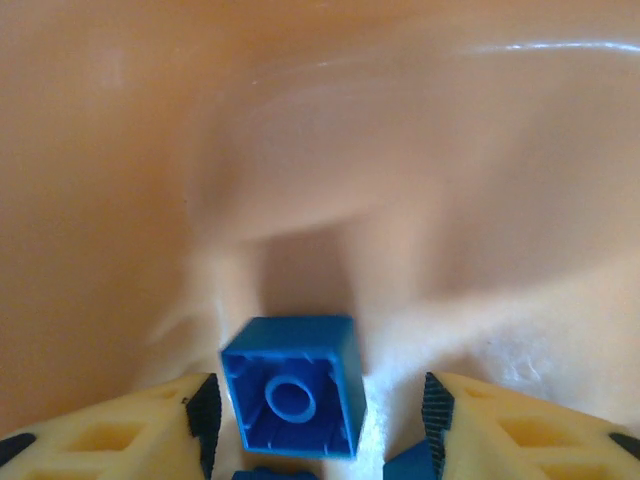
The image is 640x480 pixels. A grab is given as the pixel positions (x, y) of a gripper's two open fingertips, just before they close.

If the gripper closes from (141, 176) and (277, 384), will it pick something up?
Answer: No

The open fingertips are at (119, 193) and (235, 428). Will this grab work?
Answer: No

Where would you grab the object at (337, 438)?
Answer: [[262, 245], [338, 468]]

